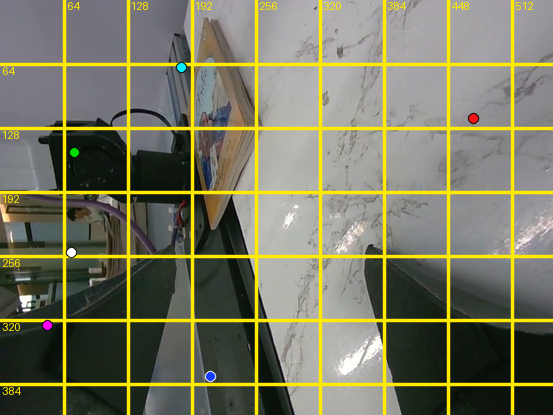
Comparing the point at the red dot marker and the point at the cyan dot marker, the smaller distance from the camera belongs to the point at the red dot marker.
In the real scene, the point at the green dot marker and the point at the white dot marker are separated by 479.2 cm, point to point.
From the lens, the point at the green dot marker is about 32.5 cm away.
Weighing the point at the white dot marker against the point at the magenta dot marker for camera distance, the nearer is the point at the magenta dot marker.
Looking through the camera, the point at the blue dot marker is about 33.2 cm away.
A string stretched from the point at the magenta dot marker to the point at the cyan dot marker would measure 52.7 cm.
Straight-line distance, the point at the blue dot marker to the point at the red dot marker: 32.2 cm.
